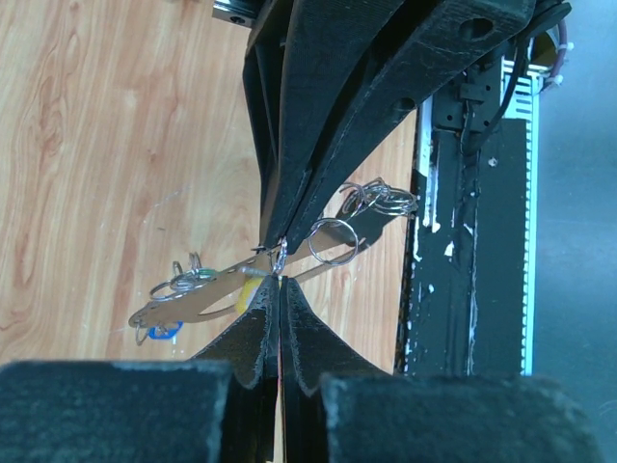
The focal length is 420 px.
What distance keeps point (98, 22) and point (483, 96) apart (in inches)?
16.11

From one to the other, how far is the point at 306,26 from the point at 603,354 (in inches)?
18.93

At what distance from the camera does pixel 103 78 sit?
409 mm

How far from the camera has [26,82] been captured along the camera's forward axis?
0.398 meters

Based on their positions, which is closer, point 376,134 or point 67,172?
point 376,134

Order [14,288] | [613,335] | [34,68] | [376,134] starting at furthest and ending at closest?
[613,335]
[34,68]
[14,288]
[376,134]

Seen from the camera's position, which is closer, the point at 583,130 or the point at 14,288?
the point at 14,288

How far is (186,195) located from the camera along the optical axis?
404 millimetres

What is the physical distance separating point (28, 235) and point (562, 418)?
0.447m

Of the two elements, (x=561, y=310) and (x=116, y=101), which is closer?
(x=116, y=101)

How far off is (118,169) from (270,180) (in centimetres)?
28.8

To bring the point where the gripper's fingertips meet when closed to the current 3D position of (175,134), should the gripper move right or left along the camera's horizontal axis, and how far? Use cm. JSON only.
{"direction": "left", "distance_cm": 12.3}

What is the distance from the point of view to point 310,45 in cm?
10.6

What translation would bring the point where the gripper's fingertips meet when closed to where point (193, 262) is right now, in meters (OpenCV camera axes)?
(-0.100, 0.011, 0.243)

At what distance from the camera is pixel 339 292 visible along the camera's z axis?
41.0 centimetres

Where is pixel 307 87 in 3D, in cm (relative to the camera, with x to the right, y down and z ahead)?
(-0.1, -4.1, 11.8)

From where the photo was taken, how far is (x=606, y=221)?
458 mm

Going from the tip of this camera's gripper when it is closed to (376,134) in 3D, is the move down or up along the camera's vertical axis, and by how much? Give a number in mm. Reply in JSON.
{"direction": "up", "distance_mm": 50}

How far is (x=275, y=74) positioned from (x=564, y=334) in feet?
1.385

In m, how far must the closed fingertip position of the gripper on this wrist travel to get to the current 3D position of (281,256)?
0.023

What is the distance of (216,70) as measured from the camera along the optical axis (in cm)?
42.6

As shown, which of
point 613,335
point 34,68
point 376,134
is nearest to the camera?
point 376,134

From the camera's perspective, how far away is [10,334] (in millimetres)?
363

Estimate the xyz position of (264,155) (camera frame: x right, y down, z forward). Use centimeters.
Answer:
(-1.9, -3.2, 17.8)

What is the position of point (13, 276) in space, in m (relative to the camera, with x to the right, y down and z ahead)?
(-0.276, 0.042, 0.370)

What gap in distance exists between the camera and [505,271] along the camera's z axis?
43.4 cm

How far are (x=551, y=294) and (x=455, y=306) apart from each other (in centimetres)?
10.4
